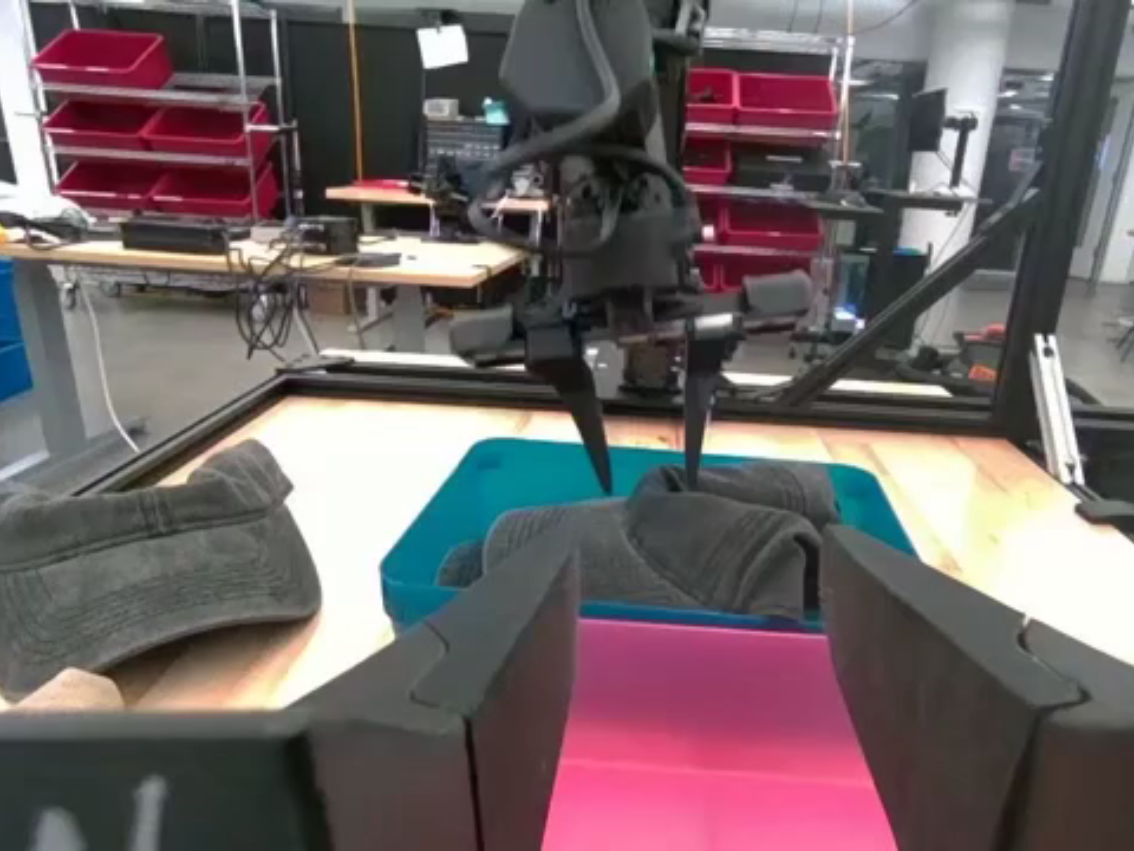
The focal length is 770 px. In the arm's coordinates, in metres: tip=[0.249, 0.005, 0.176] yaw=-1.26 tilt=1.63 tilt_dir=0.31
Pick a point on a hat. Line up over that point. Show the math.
Hat: at (105, 575)
Where the gripper would land: below the picture
Error right in the picture: about -0.262 m
Error up in the picture: about 0.237 m
Picture right, in the arm's axes = (cos(yaw), sin(yaw)) = (cos(-1.26), sin(-1.26)) = (0.306, -0.952)
Picture up, in the arm's axes = (-sin(yaw), cos(yaw)) = (0.952, 0.306)
Move = error right * picture right + error up * picture up = -0.262 * (0.306, -0.952) + 0.237 * (0.952, 0.306) = (0.145, 0.322) m
Target = tip + move = (0.249, 0.005) + (0.145, 0.322) = (0.394, 0.327) m
Length of the move = sqrt(0.145^2 + 0.322^2) = 0.353 m
Lined up before the move (within 0.02 m)? 0.353 >= 0.02, so no
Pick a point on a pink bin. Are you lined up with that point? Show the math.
Pink bin: at (709, 755)
Where the gripper would land: below the picture
Error right in the picture: about 0.036 m
Error up in the picture: about 0.187 m
Picture right, in the arm's axes = (cos(yaw), sin(yaw)) = (cos(-1.26), sin(-1.26)) = (0.306, -0.952)
Picture up, in the arm's axes = (-sin(yaw), cos(yaw)) = (0.952, 0.306)
Move = error right * picture right + error up * picture up = 0.036 * (0.306, -0.952) + 0.187 * (0.952, 0.306) = (0.189, 0.023) m
Target = tip + move = (0.249, 0.005) + (0.189, 0.023) = (0.438, 0.028) m
Length of the move = sqrt(0.189^2 + 0.023^2) = 0.190 m
Lined up (within 0.02 m)? 0.190 >= 0.02, so no
